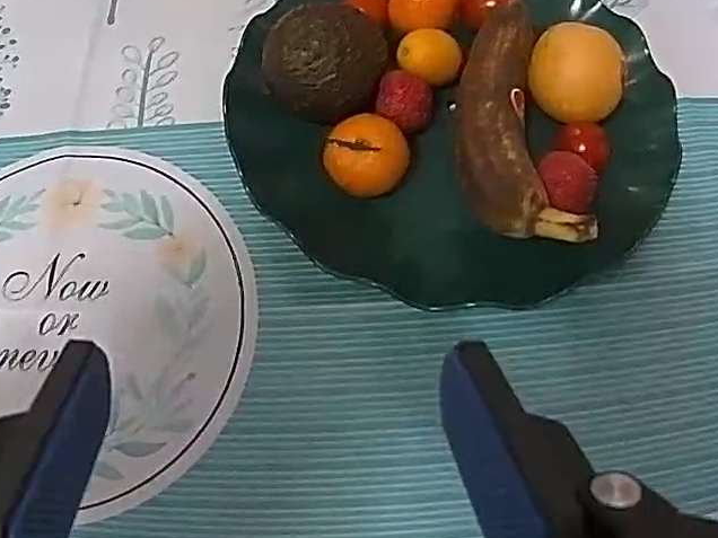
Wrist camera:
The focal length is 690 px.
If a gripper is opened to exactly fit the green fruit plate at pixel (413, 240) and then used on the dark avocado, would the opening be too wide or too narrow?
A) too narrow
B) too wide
B
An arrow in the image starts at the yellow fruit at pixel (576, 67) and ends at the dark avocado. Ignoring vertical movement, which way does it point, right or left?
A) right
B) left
B
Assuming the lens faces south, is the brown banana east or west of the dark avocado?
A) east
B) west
B
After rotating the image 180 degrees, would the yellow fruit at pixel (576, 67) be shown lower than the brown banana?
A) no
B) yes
B
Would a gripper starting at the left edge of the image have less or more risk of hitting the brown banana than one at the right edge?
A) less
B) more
A
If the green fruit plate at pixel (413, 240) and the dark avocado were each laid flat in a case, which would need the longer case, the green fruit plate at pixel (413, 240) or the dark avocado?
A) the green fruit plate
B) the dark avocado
A
